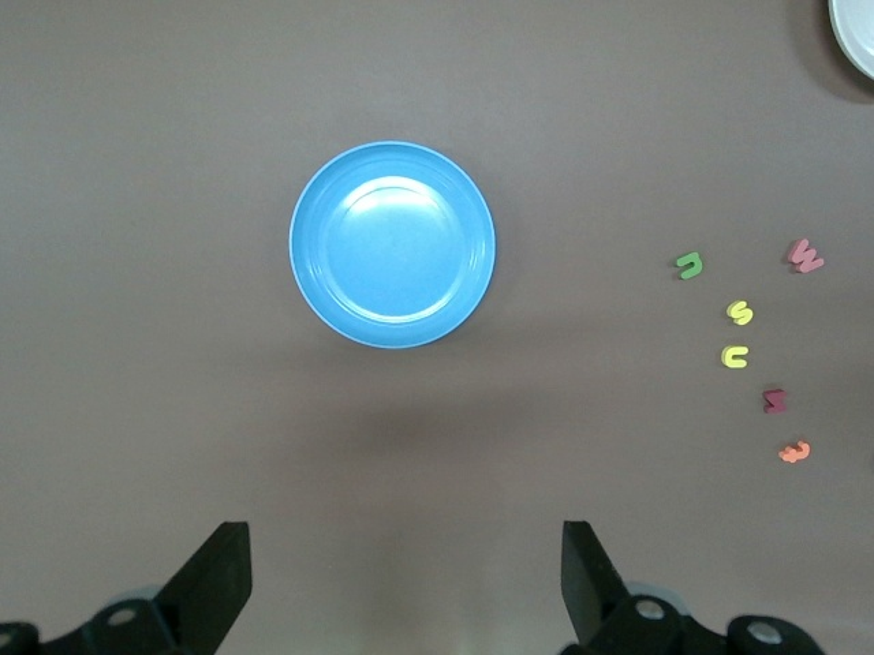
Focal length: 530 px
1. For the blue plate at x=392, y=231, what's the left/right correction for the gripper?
3.8 centimeters left
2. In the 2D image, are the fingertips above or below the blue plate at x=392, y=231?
below
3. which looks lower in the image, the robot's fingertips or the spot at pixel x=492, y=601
the spot at pixel x=492, y=601
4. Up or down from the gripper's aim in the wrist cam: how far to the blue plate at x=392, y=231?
13.1 centimeters up
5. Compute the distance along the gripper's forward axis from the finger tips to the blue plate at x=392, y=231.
37.1 centimeters
